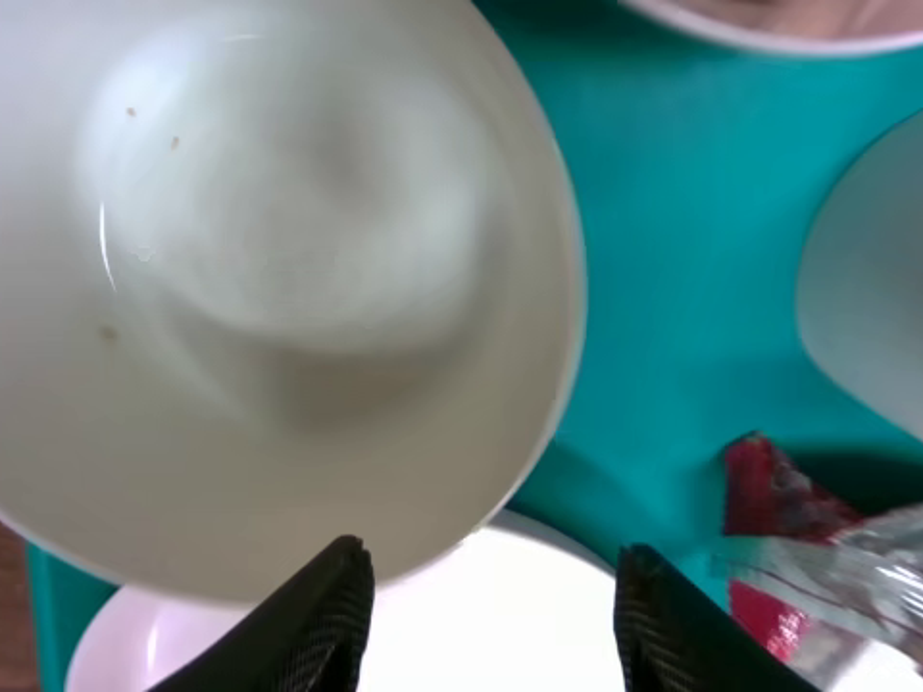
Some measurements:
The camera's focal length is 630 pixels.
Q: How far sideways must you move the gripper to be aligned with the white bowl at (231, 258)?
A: 5.7 centimetres left.
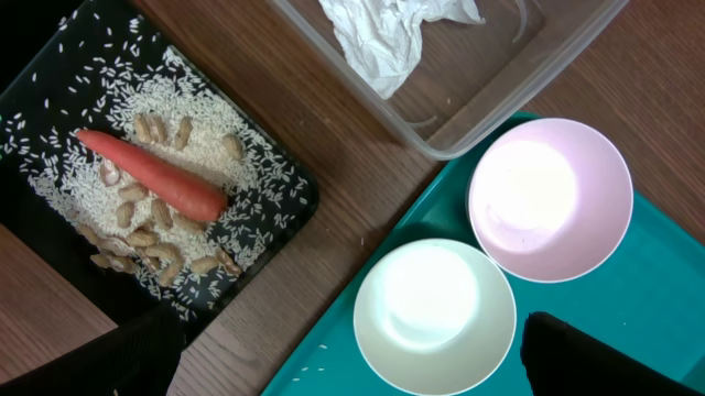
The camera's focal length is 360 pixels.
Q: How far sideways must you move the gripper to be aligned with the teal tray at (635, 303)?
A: 24.5 centimetres right.
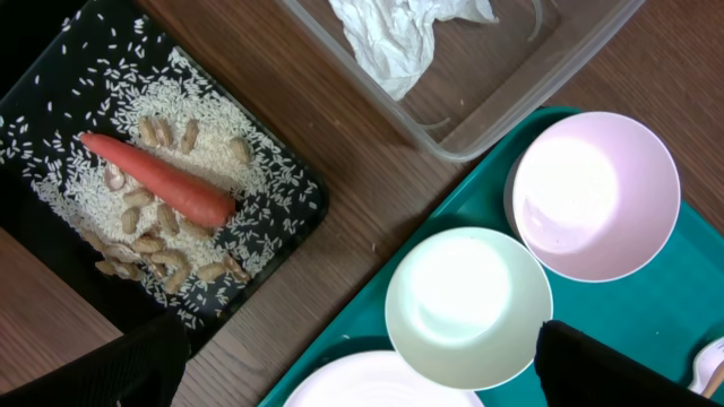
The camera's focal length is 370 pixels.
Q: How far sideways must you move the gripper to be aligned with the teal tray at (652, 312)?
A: 24.4 centimetres right.
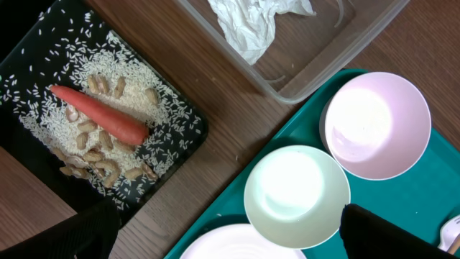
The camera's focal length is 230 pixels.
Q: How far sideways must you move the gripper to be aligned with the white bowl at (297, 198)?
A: 8.6 centimetres right.
